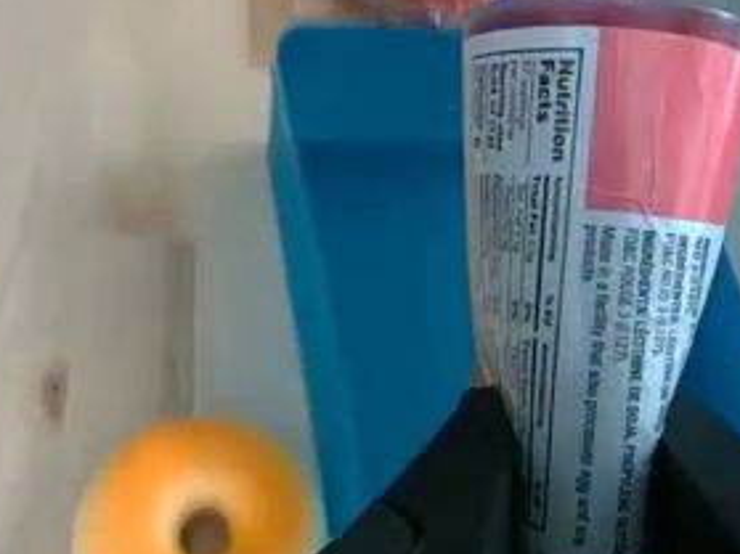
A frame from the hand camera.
Input: What's nearer the camera in this picture, the spot at pixel (x=41, y=337) or the spot at pixel (x=603, y=539)?
Output: spot at pixel (x=603, y=539)
Input: What's the spatial distance between the spot at pixel (x=603, y=539) and the spot at pixel (x=224, y=234)? Give it in centimeters.
Output: 30.8
Input: Taking 20cm as the threshold, is the spot at pixel (x=380, y=383) beyond it from the camera?
Output: yep
Input: Is the spot at pixel (x=144, y=507) less than 60cm out from the lens?
Output: yep
Input: Distance between the spot at pixel (x=41, y=337) and the spot at pixel (x=380, y=383) please
Give it in centimeters.
Output: 13.0
